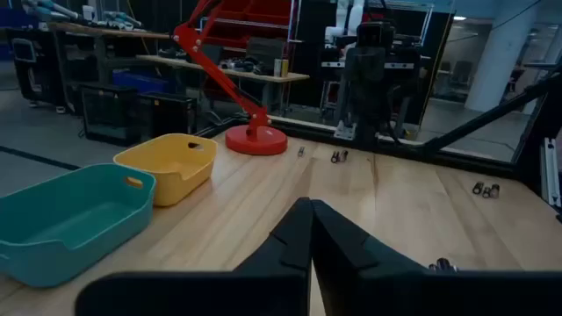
> Tell me the distance from the viewpoint to the spot at 299,14. Use inches. Leave out the unit.
129.6
> the depth at the spot at 23,238, in inches? Leave out the unit.
11.8
> I'd like the distance from the camera to the spot at 280,53. Use inches. Leave out the unit.
116.9
> Work out which of the spot at 120,262 and the spot at 318,14 is closer to the camera.
spot at 120,262
> What is the depth value of the spot at 66,179, in inches? Leave out the unit.
13.3
> what depth is the spot at 44,185 at
Use inches. Leave out the unit.
12.4
